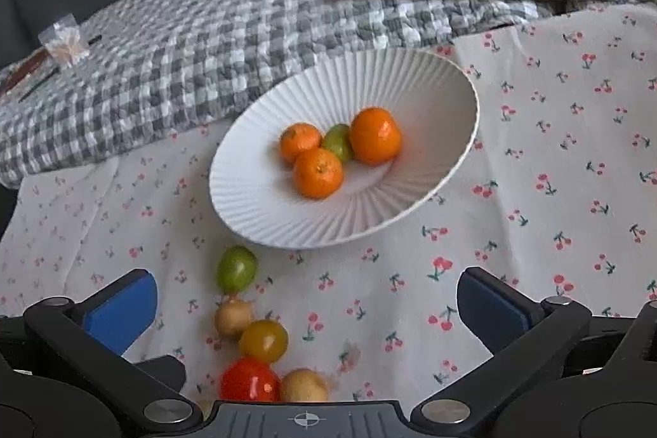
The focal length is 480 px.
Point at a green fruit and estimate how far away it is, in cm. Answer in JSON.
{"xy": [238, 265], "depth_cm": 32.7}
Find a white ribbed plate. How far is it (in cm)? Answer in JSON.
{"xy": [428, 96], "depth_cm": 36.6}
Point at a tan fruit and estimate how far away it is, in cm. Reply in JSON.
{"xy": [301, 386], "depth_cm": 23.6}
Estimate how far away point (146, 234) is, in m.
0.423
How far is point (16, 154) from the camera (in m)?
0.605
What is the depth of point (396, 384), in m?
0.236
